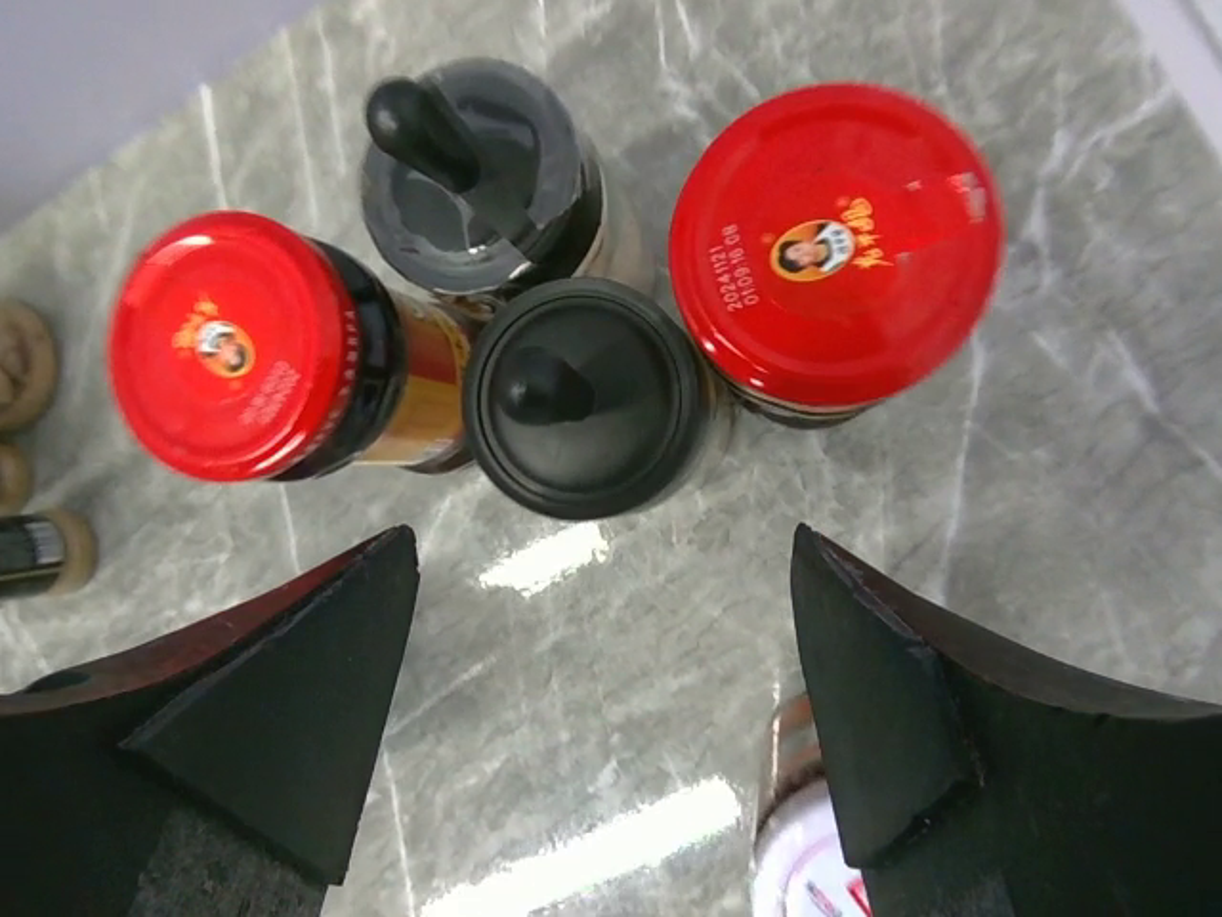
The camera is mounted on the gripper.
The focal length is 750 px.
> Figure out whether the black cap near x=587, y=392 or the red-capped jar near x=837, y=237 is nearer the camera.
the red-capped jar
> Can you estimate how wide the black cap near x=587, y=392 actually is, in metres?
0.062 metres
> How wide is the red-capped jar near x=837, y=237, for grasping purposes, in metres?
0.065 metres
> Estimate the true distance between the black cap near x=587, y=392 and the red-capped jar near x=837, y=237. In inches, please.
2.5 inches
